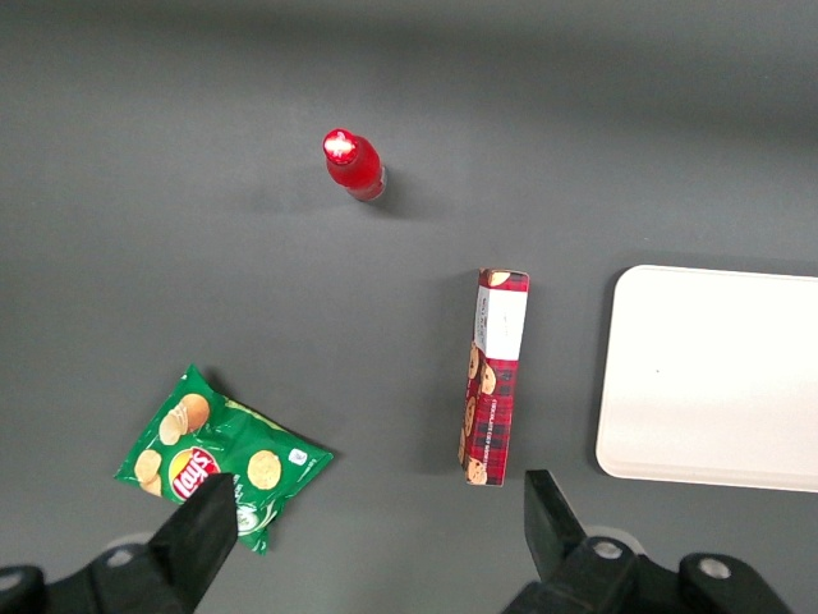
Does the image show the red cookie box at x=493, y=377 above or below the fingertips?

above

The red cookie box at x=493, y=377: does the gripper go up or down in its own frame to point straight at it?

down

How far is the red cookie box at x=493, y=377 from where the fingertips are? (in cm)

37.1 cm

